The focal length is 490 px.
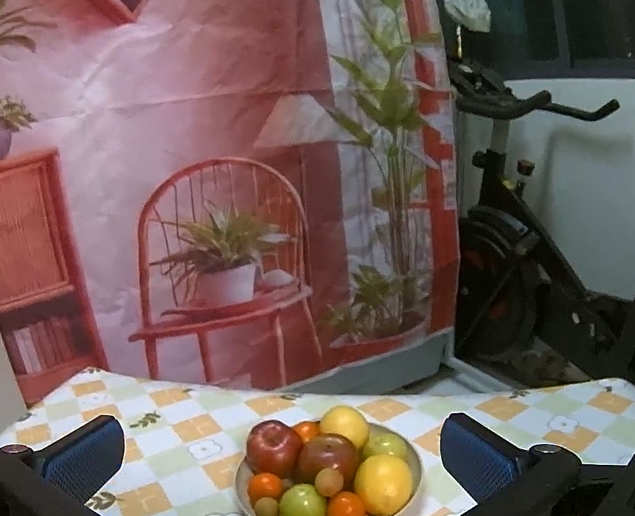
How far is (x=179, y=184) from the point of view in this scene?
1014 mm

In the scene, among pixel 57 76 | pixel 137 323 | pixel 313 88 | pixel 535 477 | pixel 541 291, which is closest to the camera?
pixel 535 477

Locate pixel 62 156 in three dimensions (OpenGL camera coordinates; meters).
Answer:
(-0.505, 0.215, -0.874)

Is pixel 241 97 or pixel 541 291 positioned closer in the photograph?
pixel 241 97

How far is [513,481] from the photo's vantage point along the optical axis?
0.07 meters

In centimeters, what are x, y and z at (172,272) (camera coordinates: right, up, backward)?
(-31.7, -2.8, -104.1)

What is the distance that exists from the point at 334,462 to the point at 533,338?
3.835 feet

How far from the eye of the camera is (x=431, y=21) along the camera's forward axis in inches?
49.59

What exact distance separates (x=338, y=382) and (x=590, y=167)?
1028 millimetres

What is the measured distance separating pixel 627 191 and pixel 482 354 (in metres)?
0.71

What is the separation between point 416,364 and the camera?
4.868ft

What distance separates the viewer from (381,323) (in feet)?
4.48

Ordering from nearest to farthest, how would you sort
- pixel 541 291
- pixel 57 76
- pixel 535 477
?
pixel 535 477, pixel 57 76, pixel 541 291

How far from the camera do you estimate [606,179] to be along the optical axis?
1310 millimetres

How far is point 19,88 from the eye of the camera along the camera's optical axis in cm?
80.0

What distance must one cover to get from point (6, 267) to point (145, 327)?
33.7 centimetres

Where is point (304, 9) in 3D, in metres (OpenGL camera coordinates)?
(-0.023, 0.604, -1.077)

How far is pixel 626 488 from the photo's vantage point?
0.215ft

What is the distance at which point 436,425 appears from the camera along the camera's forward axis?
22.56 inches

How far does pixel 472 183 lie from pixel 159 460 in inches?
50.22

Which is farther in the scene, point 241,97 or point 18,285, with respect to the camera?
point 241,97

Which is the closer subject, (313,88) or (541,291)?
(313,88)

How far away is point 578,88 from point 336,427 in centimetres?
136.0
